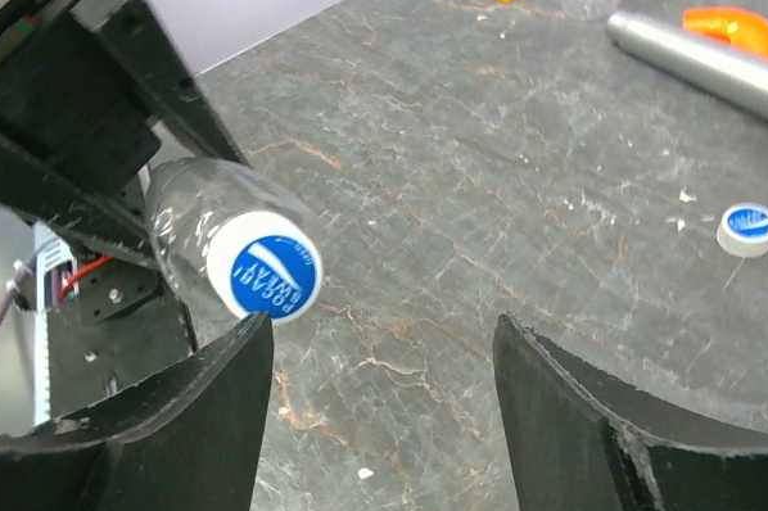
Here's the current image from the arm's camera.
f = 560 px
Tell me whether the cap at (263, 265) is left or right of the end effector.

left

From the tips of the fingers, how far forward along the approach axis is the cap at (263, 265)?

about 14 millimetres

